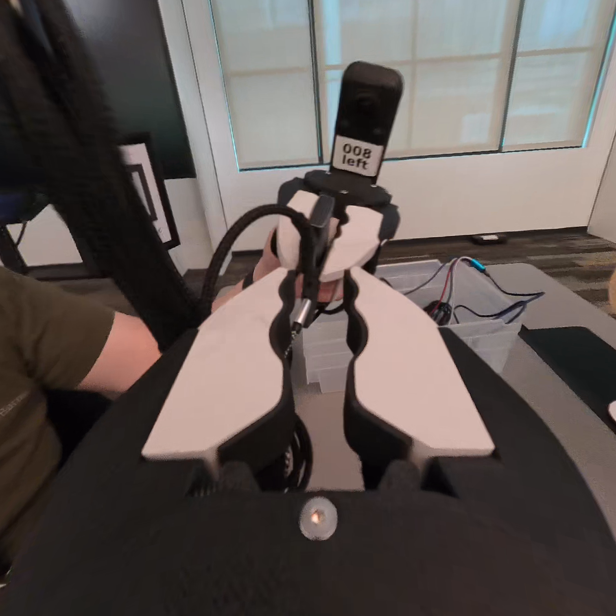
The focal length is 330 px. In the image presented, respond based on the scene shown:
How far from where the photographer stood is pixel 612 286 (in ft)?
1.22

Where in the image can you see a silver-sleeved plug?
[301, 311]

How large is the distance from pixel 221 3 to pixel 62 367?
9.693ft

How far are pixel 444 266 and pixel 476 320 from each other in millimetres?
110

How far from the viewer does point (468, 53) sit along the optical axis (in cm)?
236.7

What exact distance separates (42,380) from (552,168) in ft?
11.79

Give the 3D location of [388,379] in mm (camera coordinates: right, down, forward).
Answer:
(20, 17, 79)

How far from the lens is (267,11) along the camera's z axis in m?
2.29

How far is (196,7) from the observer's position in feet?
7.30

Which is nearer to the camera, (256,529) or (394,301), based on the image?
(256,529)

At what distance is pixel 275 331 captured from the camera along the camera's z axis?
0.323 ft

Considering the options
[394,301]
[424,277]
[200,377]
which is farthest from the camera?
[424,277]

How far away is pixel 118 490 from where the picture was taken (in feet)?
0.20

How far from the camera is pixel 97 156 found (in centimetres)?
8.9

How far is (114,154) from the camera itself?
0.09 metres

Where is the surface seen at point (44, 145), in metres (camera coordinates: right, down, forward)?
(-0.064, -0.040, 0.082)

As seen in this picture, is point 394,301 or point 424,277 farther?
point 424,277

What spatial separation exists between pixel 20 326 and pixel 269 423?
42.9 centimetres
